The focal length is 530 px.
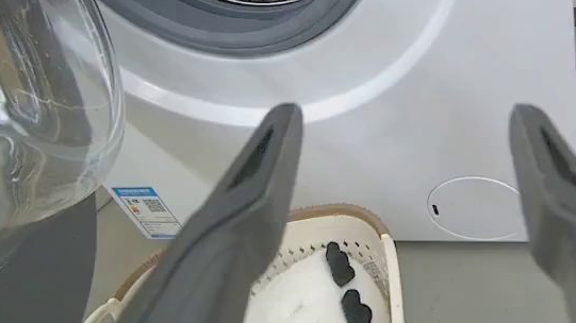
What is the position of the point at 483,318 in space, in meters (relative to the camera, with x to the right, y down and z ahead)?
(0.218, 0.177, 0.580)

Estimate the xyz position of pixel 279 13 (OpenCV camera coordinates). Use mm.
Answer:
(-9, -145, 509)

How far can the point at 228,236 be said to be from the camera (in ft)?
0.269

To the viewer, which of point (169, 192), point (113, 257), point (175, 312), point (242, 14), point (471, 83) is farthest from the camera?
point (113, 257)

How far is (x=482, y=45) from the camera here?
421 mm

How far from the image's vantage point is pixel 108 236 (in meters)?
0.945

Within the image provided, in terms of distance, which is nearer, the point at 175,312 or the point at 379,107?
the point at 175,312

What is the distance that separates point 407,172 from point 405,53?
14.9 cm

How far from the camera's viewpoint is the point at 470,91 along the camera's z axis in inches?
18.13

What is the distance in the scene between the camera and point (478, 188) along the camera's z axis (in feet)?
1.797

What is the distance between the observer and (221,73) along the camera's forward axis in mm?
575

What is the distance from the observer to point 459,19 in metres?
0.413

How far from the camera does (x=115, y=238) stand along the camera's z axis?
3.078 feet

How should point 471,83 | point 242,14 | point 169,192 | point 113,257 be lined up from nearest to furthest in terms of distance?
point 471,83
point 242,14
point 169,192
point 113,257

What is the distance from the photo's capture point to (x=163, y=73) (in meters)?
0.603

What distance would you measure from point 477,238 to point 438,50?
0.273 m

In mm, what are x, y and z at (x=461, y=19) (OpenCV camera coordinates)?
(144, -118, 412)

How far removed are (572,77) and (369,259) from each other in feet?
0.914

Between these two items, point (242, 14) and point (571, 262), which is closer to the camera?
point (571, 262)

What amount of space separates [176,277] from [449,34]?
0.402m

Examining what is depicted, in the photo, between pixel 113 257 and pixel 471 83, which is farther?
pixel 113 257

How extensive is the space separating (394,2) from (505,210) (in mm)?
272

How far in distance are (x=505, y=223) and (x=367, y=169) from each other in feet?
0.558
